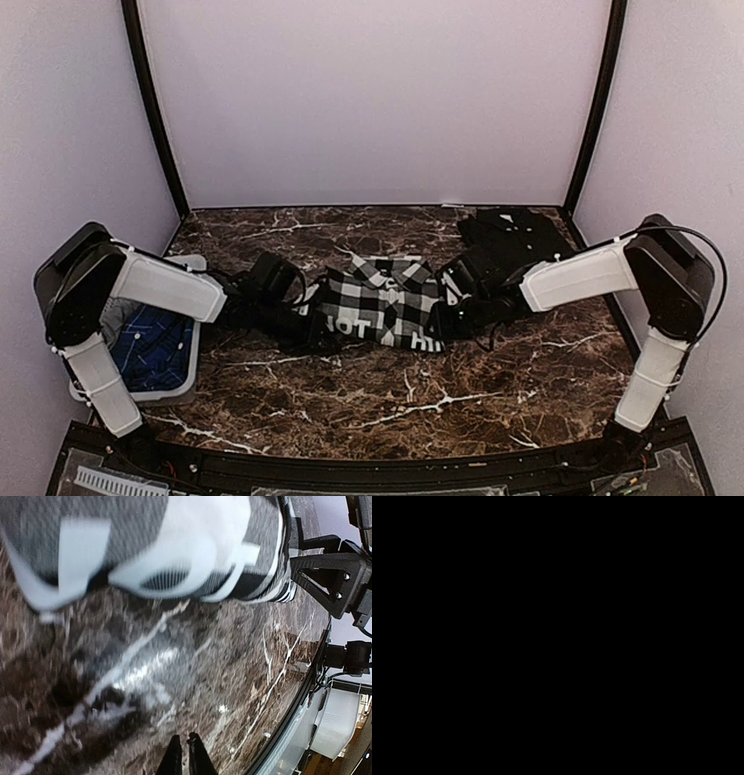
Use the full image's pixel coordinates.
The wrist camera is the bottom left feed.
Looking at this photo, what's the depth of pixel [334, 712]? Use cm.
57.6 cm

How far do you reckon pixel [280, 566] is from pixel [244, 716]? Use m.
0.146 m

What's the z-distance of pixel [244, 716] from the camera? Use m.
0.183 m

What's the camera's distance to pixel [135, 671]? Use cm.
9.9 cm

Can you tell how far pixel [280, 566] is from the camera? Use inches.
4.0 in

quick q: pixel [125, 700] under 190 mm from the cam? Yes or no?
yes

